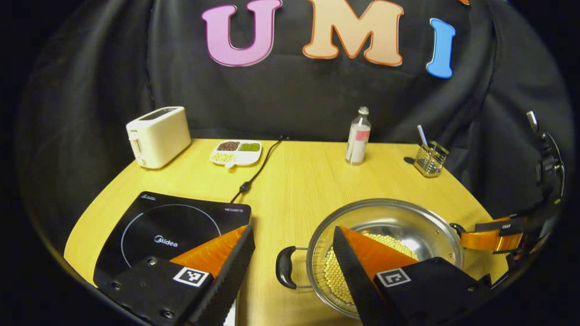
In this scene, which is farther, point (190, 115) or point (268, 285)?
point (190, 115)

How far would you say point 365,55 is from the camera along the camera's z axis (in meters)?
0.470

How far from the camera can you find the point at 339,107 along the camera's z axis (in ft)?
1.998

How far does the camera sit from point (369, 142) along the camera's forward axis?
2.243 ft

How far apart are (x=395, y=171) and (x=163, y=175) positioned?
2.220 feet

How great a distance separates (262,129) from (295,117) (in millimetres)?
136

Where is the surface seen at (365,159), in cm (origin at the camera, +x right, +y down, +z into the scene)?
(24.0, -1.1, 56.3)

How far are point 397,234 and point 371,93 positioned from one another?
510mm

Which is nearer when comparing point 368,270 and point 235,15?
point 368,270

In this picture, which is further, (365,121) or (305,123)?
(305,123)

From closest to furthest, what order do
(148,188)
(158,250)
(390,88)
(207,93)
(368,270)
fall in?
(368,270)
(158,250)
(148,188)
(390,88)
(207,93)

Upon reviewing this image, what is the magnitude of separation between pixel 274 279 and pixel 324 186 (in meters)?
0.278

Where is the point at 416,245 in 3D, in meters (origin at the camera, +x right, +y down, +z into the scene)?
(0.225, 0.174, 0.253)

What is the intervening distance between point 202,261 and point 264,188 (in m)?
0.354

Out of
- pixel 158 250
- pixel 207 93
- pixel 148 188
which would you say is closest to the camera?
pixel 158 250

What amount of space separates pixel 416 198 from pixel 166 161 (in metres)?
0.713

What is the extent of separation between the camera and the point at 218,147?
58.6 centimetres

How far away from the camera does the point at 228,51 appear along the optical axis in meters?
0.523

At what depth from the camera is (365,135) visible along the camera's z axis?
482 mm

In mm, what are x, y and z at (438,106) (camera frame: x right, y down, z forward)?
(590, -241, 545)

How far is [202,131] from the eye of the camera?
0.710 meters

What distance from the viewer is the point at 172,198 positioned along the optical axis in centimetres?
31.7

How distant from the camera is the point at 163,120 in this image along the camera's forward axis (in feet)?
1.513
